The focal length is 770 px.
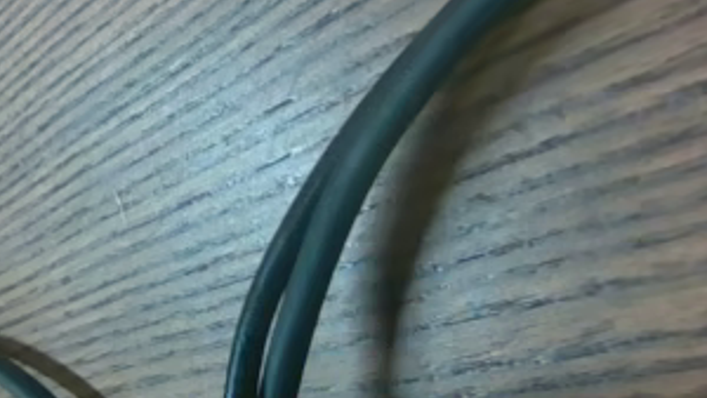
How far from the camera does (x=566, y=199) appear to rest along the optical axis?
0.240 feet

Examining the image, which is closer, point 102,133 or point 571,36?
point 571,36

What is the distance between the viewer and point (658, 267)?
7.0 cm

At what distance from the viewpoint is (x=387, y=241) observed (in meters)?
0.084

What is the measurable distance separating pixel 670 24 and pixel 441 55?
0.062ft

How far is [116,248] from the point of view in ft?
0.359

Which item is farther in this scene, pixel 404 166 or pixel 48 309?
pixel 48 309

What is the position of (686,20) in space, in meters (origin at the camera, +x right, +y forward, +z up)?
(0.027, 0.066, 0.015)

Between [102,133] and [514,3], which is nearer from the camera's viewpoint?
[514,3]

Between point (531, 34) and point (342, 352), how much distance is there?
4.1 centimetres

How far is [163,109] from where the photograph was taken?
0.329 ft

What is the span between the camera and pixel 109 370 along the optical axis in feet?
0.374

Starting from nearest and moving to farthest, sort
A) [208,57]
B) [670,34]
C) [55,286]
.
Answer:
[670,34] < [208,57] < [55,286]

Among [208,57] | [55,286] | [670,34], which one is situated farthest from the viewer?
[55,286]

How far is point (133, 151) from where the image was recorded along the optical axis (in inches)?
4.11

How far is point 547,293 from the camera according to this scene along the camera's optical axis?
0.075m

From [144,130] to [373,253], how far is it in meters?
0.039

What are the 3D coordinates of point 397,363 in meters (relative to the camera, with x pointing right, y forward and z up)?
(0.005, 0.085, -0.018)

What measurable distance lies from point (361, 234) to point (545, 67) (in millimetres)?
26

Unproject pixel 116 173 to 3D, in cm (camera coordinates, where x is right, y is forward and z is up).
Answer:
(-3.4, 10.7, 0.4)

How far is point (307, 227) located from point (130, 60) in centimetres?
4.0

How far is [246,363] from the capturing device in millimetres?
84
